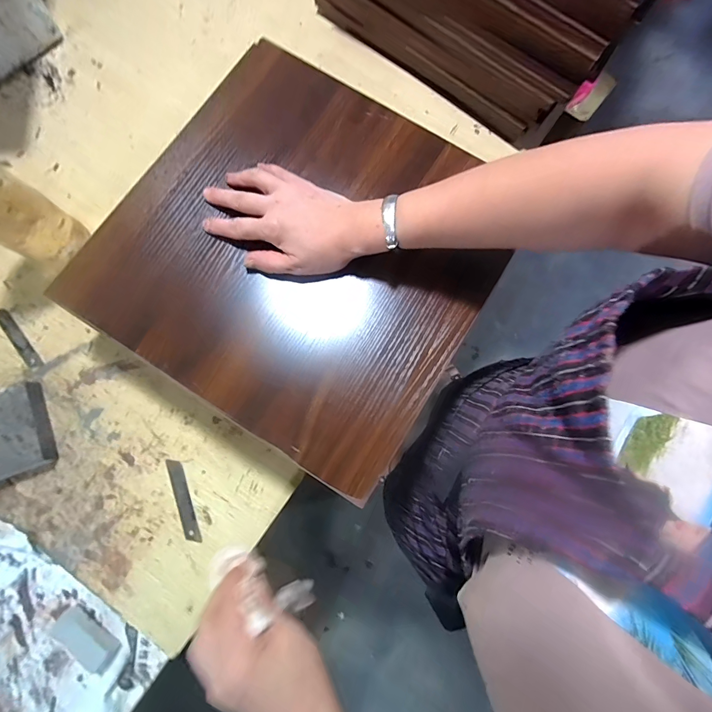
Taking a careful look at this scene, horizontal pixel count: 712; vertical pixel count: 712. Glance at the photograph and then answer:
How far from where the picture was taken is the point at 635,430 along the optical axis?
0.202 meters

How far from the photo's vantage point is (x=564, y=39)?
1.308ft

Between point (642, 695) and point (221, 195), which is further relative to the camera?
point (221, 195)

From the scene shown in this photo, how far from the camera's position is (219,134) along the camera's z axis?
1.313ft

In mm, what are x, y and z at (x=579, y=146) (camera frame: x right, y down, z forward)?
(151, -142, 244)

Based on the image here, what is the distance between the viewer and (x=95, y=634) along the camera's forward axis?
395mm

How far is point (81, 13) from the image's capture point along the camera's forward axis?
0.555 meters

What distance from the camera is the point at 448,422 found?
0.429 metres

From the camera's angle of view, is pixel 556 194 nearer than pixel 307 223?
Yes

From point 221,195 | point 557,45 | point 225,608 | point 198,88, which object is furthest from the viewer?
point 198,88

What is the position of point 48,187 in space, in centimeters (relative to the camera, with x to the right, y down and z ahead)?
(-41.9, -23.0, 49.3)

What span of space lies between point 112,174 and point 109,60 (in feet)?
0.642

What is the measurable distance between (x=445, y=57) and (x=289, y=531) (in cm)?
125.4

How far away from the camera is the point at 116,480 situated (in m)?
0.428

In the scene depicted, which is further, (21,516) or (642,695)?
(21,516)

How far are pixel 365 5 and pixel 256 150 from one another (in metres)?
0.320

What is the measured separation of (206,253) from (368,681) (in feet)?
5.008

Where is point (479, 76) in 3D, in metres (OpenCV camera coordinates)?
(0.166, -0.376, 0.484)

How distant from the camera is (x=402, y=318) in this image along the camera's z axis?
1.191 feet

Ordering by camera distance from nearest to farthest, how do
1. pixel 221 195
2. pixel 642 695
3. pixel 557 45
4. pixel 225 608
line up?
pixel 642 695
pixel 225 608
pixel 221 195
pixel 557 45

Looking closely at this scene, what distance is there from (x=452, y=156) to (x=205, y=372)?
13.74 inches

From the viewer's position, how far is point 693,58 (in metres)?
1.777

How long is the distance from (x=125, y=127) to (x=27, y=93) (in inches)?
6.17
